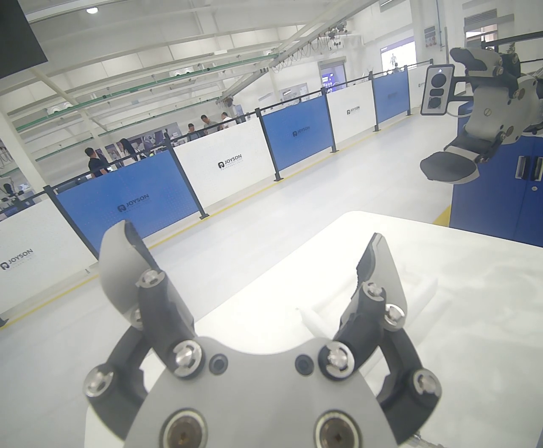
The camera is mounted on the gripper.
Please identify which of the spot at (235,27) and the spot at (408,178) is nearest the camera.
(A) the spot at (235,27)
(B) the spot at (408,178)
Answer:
(B)
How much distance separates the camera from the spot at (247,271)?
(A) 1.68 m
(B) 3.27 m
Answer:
(A)
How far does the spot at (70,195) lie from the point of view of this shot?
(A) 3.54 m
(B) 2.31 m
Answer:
(B)
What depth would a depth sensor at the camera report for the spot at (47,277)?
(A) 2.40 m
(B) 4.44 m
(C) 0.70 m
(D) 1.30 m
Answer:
(A)
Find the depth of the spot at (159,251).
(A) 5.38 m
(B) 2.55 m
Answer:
(B)
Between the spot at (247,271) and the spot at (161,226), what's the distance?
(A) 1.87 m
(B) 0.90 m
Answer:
(A)
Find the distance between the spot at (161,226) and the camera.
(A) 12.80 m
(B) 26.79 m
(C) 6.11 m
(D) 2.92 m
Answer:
(D)
